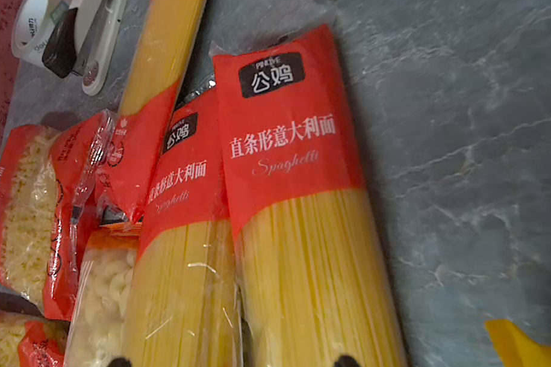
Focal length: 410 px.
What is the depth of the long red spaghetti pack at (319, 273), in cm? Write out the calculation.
Physical size ≈ 7.5 cm
Edges: (242, 281), (385, 268)
Apparent size = √((385 − 242)² + (281 − 268)²) = 144 px
Distance = focal length × physical size ÷ apparent size = 410 × 7.5 ÷ 144 = 21.4 cm
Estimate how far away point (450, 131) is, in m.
0.213
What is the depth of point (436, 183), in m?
0.212
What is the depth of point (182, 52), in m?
0.327
